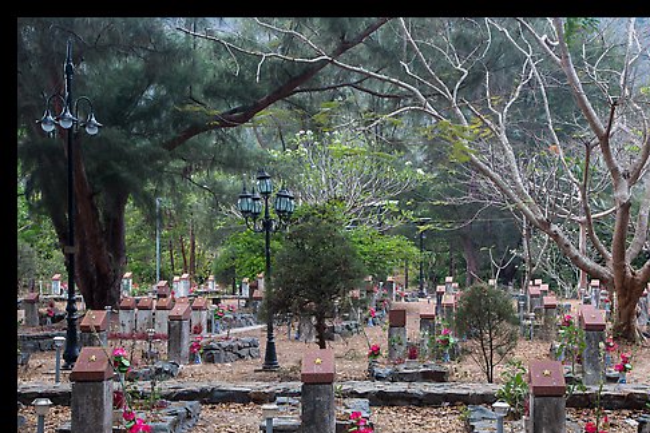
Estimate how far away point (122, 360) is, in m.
6.730
